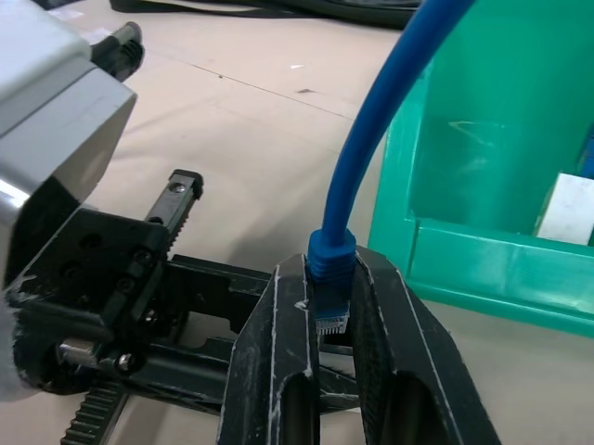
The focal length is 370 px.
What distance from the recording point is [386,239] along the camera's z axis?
0.362ft

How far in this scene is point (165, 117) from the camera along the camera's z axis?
0.813 feet

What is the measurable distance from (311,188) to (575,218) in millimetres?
110

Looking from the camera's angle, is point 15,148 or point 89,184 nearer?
point 15,148

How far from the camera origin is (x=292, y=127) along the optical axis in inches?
9.01

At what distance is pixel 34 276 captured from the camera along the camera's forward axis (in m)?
0.093

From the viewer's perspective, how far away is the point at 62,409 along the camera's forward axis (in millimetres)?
118

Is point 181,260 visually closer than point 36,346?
No

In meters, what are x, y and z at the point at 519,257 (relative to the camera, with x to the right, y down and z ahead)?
(0.063, 0.010, 0.101)

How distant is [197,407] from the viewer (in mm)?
105

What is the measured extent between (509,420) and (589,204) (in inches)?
3.29

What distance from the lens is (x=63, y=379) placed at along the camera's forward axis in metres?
0.103

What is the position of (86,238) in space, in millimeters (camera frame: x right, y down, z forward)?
(-60, 5, 106)

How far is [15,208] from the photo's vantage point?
2.47 inches

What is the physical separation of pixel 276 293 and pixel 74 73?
6.2 cm

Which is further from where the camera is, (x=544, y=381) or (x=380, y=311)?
(x=544, y=381)

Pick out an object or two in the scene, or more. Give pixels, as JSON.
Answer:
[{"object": "blue cable", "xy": [371, 139]}]
